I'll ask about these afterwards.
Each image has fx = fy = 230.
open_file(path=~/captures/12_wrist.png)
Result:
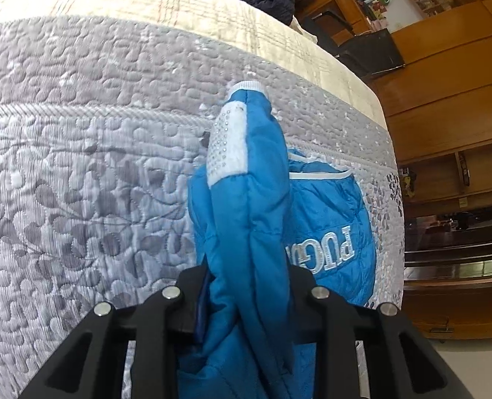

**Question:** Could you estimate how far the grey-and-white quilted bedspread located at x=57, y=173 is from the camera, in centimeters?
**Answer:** 17.9

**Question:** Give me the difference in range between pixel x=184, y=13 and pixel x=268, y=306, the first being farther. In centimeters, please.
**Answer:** 20.5

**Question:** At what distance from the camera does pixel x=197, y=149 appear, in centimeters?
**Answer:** 28.1

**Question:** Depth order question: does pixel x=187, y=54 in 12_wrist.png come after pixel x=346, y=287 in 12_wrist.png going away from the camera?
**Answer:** no

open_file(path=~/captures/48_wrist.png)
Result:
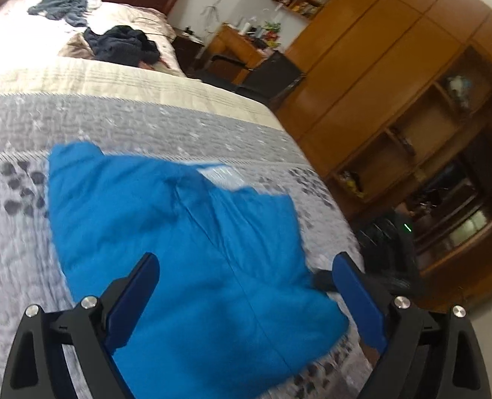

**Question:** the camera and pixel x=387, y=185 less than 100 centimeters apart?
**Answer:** no

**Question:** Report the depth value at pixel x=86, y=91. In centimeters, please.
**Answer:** 34.4

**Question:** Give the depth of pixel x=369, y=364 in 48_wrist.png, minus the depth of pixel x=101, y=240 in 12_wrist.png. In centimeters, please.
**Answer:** 17.3

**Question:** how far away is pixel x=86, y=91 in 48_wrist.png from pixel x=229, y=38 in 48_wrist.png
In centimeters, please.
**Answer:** 255.8

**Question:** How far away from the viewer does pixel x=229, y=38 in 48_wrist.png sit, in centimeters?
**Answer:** 225.0

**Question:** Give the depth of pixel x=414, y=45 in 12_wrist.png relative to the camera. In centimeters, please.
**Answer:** 117.2

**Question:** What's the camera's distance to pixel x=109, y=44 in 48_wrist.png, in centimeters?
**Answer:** 47.2

